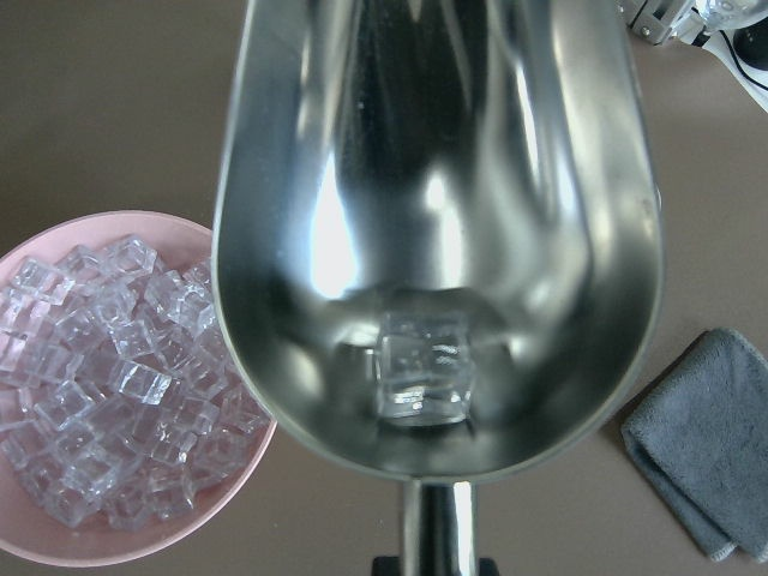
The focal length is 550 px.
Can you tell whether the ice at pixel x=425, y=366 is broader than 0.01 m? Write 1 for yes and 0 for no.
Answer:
1
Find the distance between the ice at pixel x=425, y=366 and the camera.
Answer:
13.6 cm.
